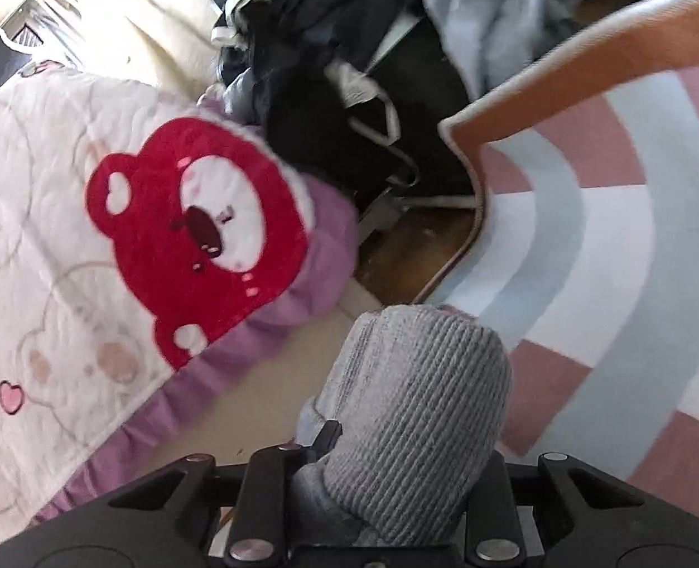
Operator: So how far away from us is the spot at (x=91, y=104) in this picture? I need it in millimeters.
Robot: That's 372 millimeters.
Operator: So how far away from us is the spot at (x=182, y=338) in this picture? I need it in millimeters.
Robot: That's 398 millimeters.
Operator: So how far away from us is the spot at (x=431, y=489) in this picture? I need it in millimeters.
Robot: That's 72 millimeters.
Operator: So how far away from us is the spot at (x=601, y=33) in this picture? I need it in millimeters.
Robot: That's 154 millimeters.
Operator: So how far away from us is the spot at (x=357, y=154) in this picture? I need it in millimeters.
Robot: That's 436 millimeters.
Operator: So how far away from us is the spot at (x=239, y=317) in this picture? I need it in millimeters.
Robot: That's 404 millimeters.
